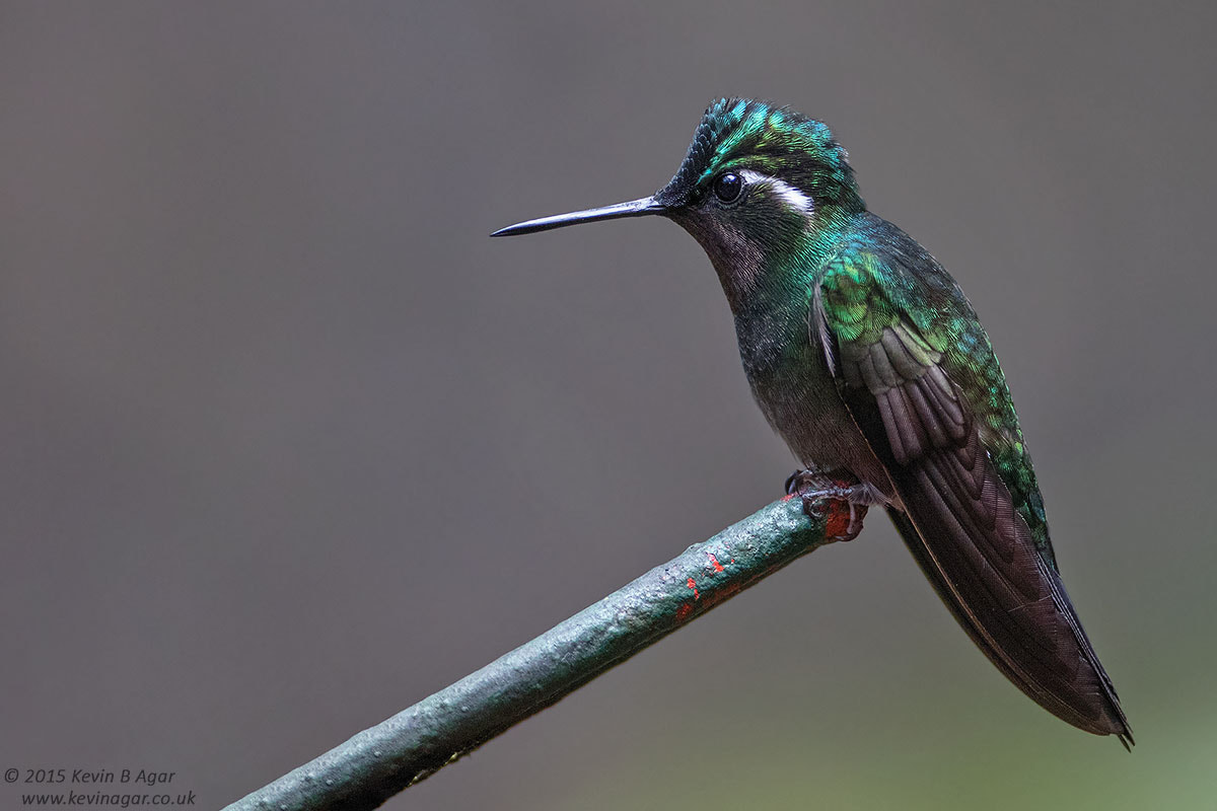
Distance of the hummingbird @ (881,385) from the lens?
=> ~0.188m
Depth reading at the point at (807,141)?
=> ~0.199m
In this picture, how far from the camera is the point at (916,313)?
=> ~0.191m
Looking at this photo, what's the depth of the point at (703,595)?
=> ~0.161m
Quick one: depth of the point at (797,412)?
=> ~0.198m
Tell me the distance between the point at (797,412) and the hummingbird @ (881,385).
=> ~0.013m
